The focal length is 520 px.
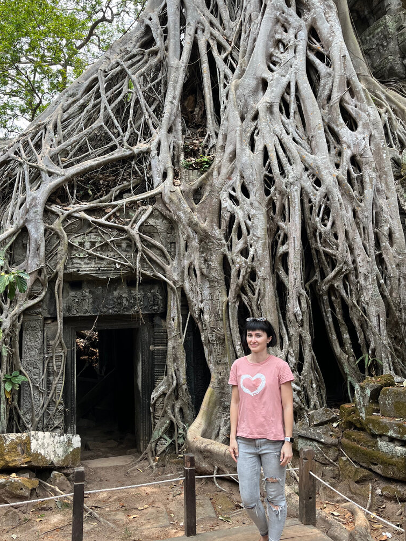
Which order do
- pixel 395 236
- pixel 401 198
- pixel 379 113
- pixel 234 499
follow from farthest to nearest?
pixel 379 113
pixel 395 236
pixel 234 499
pixel 401 198

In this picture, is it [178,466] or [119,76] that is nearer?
[178,466]

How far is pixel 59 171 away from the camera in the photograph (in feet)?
18.1

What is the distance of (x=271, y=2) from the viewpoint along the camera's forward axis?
19.6 feet

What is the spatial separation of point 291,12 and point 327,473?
4.99 m

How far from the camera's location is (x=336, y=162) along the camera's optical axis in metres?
5.34

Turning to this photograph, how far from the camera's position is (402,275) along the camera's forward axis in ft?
16.6

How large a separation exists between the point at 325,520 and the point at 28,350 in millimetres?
3219

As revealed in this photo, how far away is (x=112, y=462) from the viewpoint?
5508mm

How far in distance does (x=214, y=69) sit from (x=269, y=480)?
6.10 metres

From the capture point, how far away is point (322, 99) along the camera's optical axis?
5.61 metres

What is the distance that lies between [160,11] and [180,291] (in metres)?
4.11

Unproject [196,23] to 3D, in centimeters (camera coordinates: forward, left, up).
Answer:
(661, 9, 320)

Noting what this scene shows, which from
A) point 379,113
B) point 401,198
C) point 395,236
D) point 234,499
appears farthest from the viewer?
point 379,113

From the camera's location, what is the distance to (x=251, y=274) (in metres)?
5.17

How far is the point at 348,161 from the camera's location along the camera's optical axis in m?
5.22

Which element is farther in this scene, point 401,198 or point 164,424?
point 164,424

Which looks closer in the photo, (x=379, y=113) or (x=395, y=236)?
(x=395, y=236)

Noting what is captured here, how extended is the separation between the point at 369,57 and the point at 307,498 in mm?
7731

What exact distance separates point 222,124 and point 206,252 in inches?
61.4

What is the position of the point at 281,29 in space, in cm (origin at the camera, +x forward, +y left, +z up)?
(597, -92, 281)

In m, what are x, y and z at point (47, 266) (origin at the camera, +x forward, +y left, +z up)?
(5.19, 1.57, 0.04)

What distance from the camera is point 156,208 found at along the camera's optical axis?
5.58 meters
